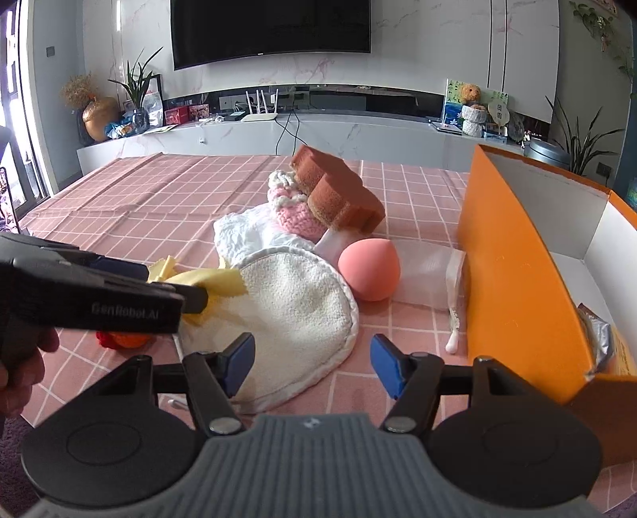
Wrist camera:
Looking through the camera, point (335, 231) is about 10.7 inches away.
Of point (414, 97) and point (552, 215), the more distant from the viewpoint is point (414, 97).
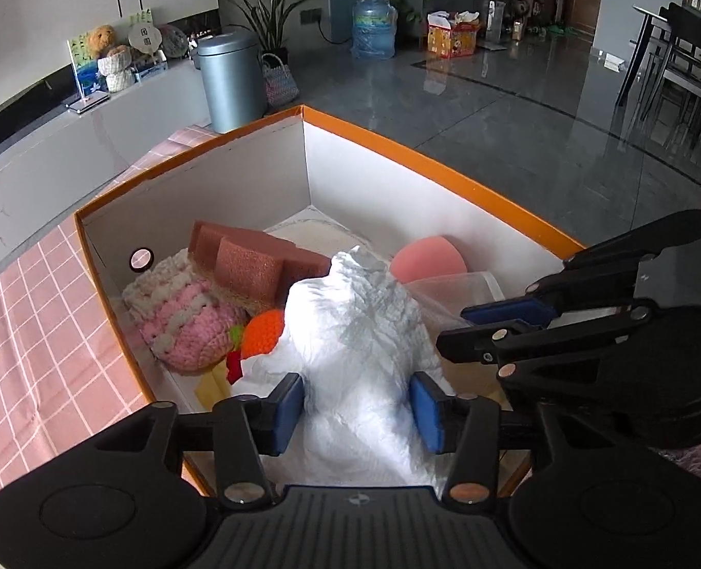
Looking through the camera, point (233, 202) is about 11.9 inches away.
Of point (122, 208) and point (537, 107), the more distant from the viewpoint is point (537, 107).
